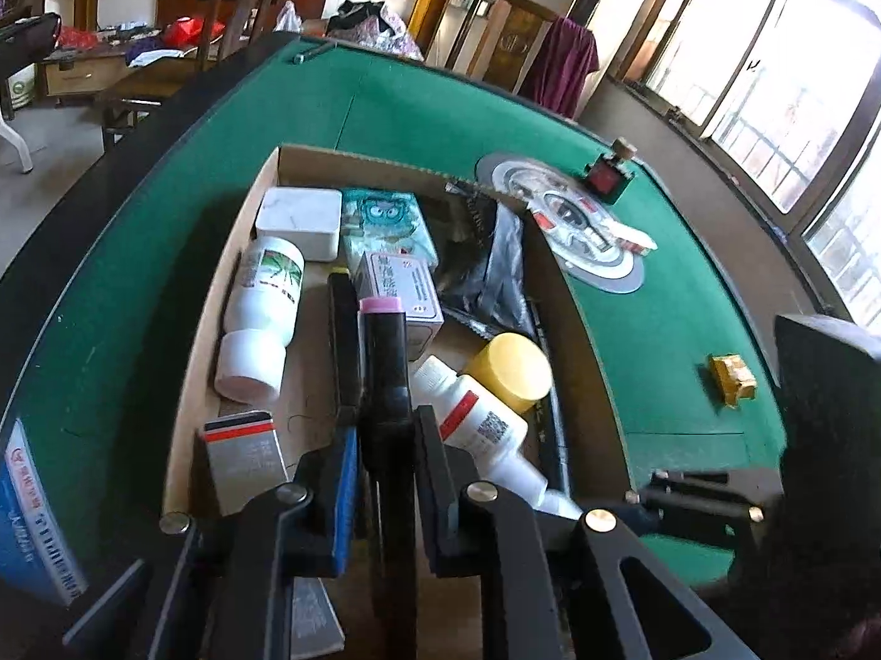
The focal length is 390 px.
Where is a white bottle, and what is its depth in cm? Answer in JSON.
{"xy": [260, 318], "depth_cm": 16.0}
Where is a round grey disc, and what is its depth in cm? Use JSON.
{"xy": [567, 213], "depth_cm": 38.8}
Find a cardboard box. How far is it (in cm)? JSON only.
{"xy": [601, 468], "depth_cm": 17.5}
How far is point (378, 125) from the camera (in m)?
0.385
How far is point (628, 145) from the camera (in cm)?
40.5
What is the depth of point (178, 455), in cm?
11.5
